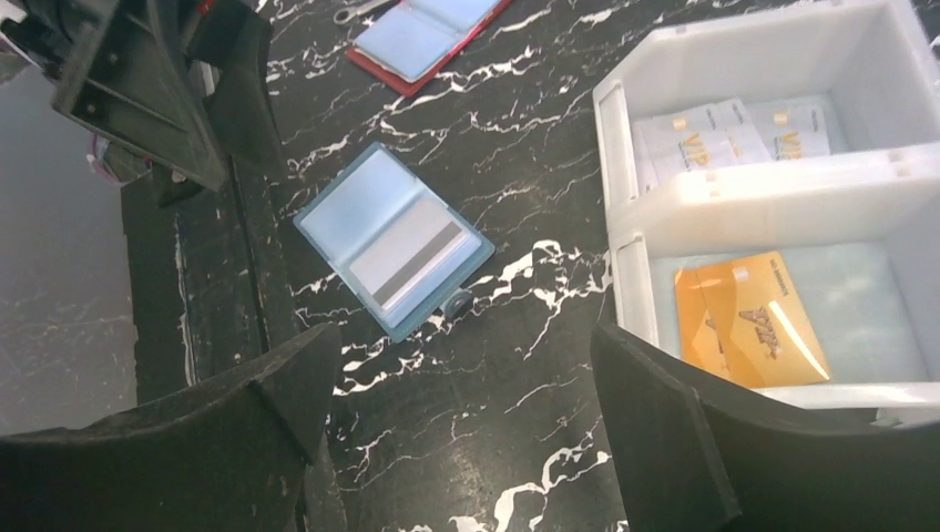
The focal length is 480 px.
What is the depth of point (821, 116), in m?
0.342
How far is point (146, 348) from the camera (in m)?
0.419
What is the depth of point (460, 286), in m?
0.367
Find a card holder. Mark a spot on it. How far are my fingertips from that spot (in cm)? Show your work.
Where the fingertips would meet: pixel (464, 332), depth ≈ 14.9 cm
Card holder: pixel (371, 216), depth ≈ 39.9 cm
Forward = object depth − fingertip depth = 39.9 − 14.9 = 25.0 cm
Right of the fingertips ≈ -8.0 cm
Down from the fingertips ≈ -6.4 cm
Distance = √(forward² + right² + down²) = √(25.0² + (-8.0)² + (-6.4)²) = 27.0 cm
